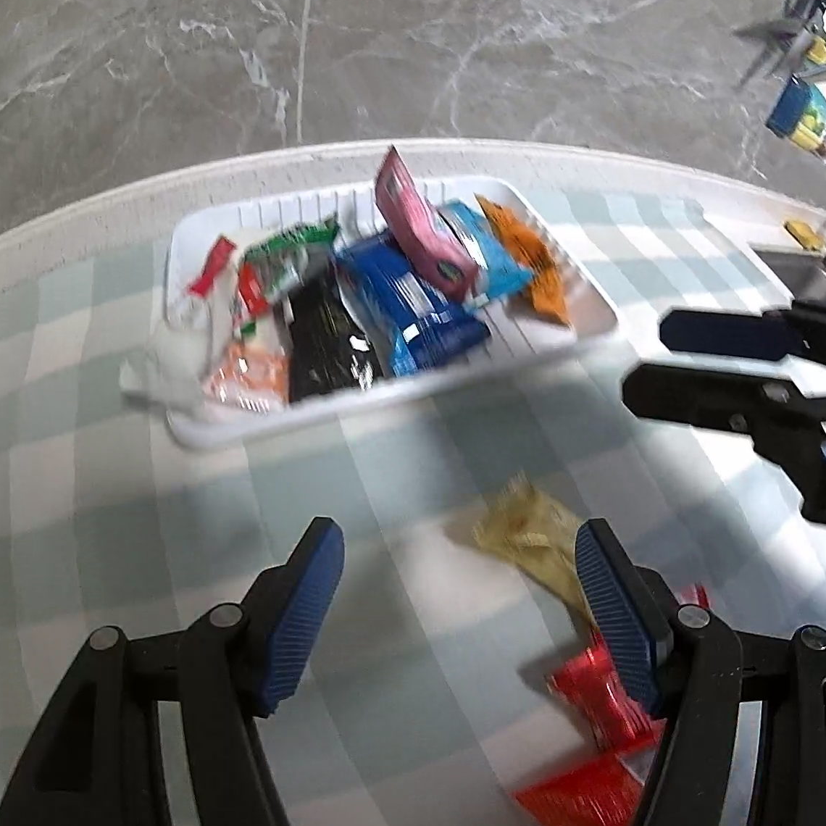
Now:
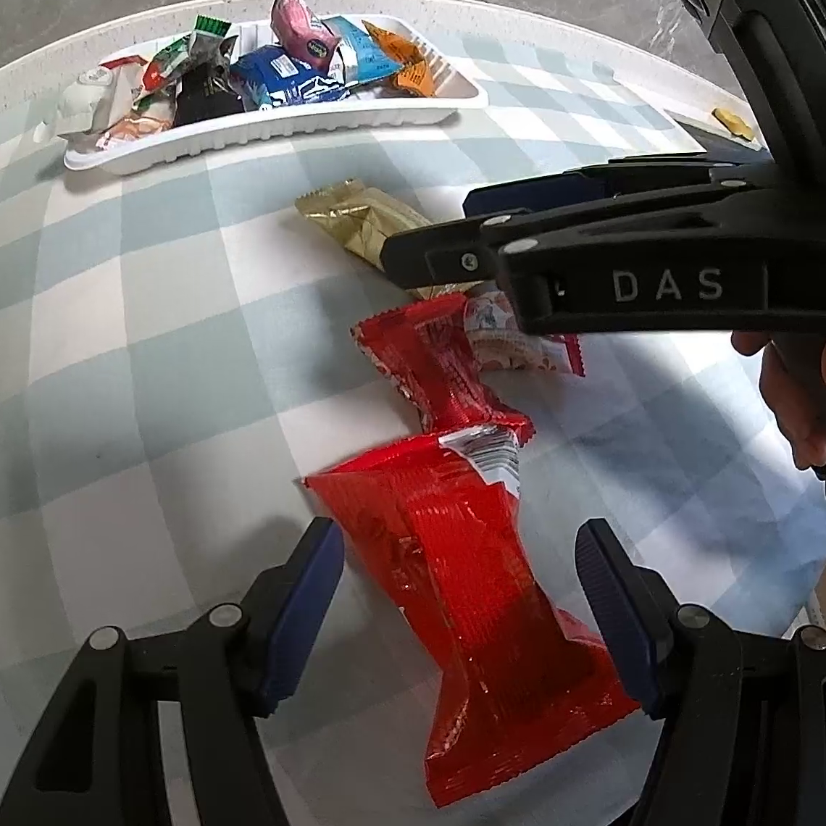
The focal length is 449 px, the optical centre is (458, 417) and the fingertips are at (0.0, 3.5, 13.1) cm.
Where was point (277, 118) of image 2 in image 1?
[419, 386]
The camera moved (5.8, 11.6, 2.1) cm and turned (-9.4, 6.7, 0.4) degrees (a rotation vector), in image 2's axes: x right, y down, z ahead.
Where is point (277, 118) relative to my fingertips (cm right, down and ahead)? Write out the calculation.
In image 1: (419, 386)
Lens distortion: too large to triangulate
Estimated depth: about 19.2 cm
Right of the camera: about -10.0 cm
Down from the camera: about -16.5 cm
From the fingertips = (right, down, depth) - fingertips = (-10.0, -16.5, 19.2) - (0.0, 3.5, 13.1) = (-10.0, -20.0, 6.1) cm
Between the fingers? no
